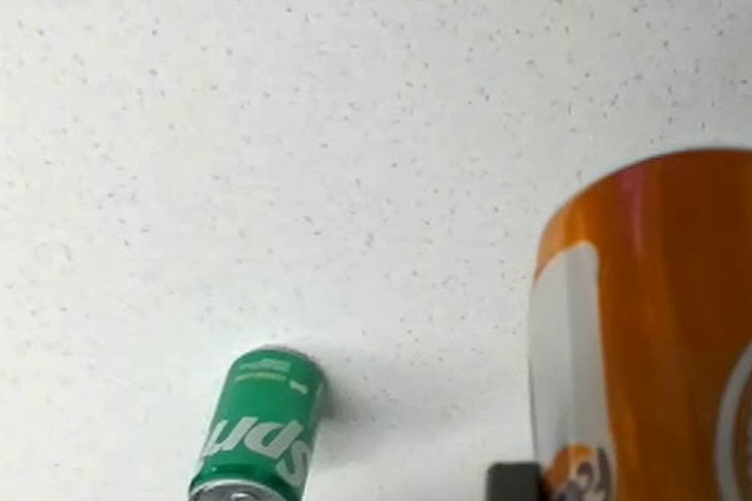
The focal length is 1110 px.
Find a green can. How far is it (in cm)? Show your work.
Position in the image: (259, 437)
Opposite edges: (207, 435), (311, 460)
Apparent size = √((311 - 207)² + (460 - 435)²) = 107 px
True size ≈ 5.3 cm
Depth = focal length · true size / apparent size = 1110 · 5.3 / 107 = 55.0 cm
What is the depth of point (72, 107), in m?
0.516
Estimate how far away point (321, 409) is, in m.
0.606
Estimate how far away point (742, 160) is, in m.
0.165
